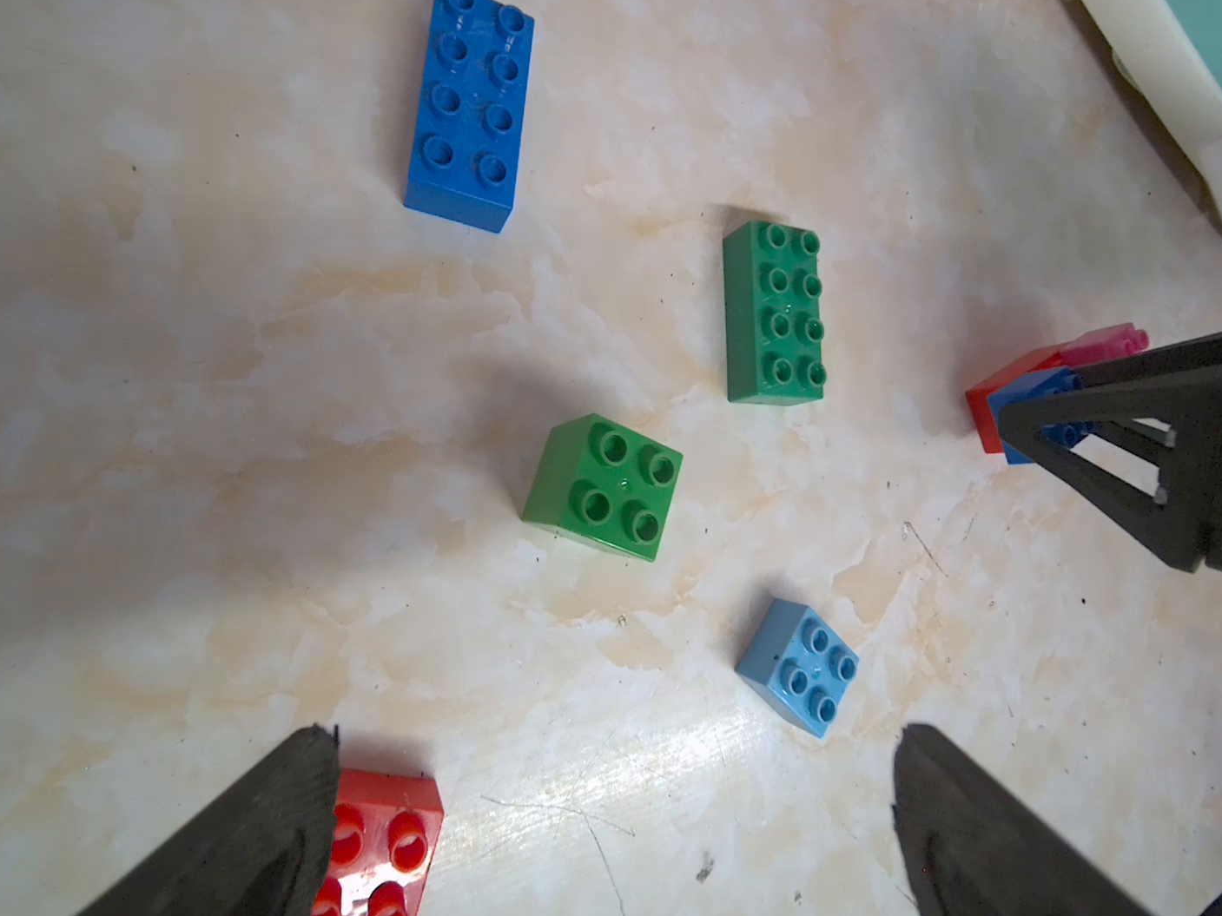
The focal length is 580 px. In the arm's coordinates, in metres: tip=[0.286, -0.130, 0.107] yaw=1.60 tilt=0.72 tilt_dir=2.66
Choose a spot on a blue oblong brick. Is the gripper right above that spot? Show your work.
Blue oblong brick: pixel (467, 104)
Going straight down, the gripper lands at: (485, 655)
Gap right in the image ≈ -0.015 m
Gap up in the image ≈ 0.157 m
Image right, in the arm's axes = (cos(yaw), sin(yaw)) = (cos(1.60), sin(1.60)) = (-0.029, 1.000)
Image up, in the arm's axes = (-sin(yaw), cos(yaw)) = (-1.000, -0.029)
Move = gap right × image right + gap up × image up = -0.015 × (-0.029, 1.000) + 0.157 × (-1.000, -0.029) = (-0.157, -0.020) m
Target = tip + move = (0.286, -0.130) + (-0.157, -0.020) = (0.129, -0.150) m
Length of the move = √((-0.157)² + (-0.020)²) = 0.158 m
Lined up (within 0.02 m)? 0.158 ≥ 0.02, so no
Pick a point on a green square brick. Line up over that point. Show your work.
Green square brick: pixel (604, 485)
Going straight down, the gripper lands at: (485, 655)
Gap right in the image ≈ 0.023 m
Gap up in the image ≈ 0.047 m
Image right, in the arm's axes = (cos(yaw), sin(yaw)) = (cos(1.60), sin(1.60)) = (-0.029, 1.000)
Image up, in the arm's axes = (-sin(yaw), cos(yaw)) = (-1.000, -0.029)
Move = gap right × image right + gap up × image up = 0.023 × (-0.029, 1.000) + 0.047 × (-1.000, -0.029) = (-0.048, 0.022) m
Target = tip + move = (0.286, -0.130) + (-0.048, 0.022) = (0.238, -0.108) m
Length of the move = √((-0.048)² + 0.022²) = 0.053 m
Lined up before moving (within 0.02 m)? 0.053 ≥ 0.02, so no
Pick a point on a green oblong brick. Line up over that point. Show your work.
Green oblong brick: pixel (776, 313)
Going straight down, the gripper lands at: (485, 655)
Gap right in the image ≈ 0.098 m
Gap up in the image ≈ 0.110 m
Image right, in the arm's axes = (cos(yaw), sin(yaw)) = (cos(1.60), sin(1.60)) = (-0.029, 1.000)
Image up, in the arm's axes = (-sin(yaw), cos(yaw)) = (-1.000, -0.029)
Move = gap right × image right + gap up × image up = 0.098 × (-0.029, 1.000) + 0.110 × (-1.000, -0.029) = (-0.113, 0.095) m
Target = tip + move = (0.286, -0.130) + (-0.113, 0.095) = (0.173, -0.035) m
Length of the move = √((-0.113)² + 0.095²) = 0.148 m
Lined up before moving (within 0.02 m)? 0.148 ≥ 0.02, so no
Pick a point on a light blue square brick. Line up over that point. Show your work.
Light blue square brick: pixel (798, 669)
Going straight down, the gripper lands at: (485, 655)
Gap right in the image ≈ 0.105 m
Gap up in the image ≈ -0.009 m
Image right, in the arm's axes = (cos(yaw), sin(yaw)) = (cos(1.60), sin(1.60)) = (-0.029, 1.000)
Image up, in the arm's axes = (-sin(yaw), cos(yaw)) = (-1.000, -0.029)
Move = gap right × image right + gap up × image up = 0.105 × (-0.029, 1.000) + (-0.009) × (-1.000, -0.029) = (0.006, 0.105) m
Target = tip + move = (0.286, -0.130) + (0.006, 0.105) = (0.292, -0.025) m
Length of the move = √(0.006² + 0.105²) = 0.105 m
Lined up before moving (within 0.02 m)? 0.105 ≥ 0.02, so no
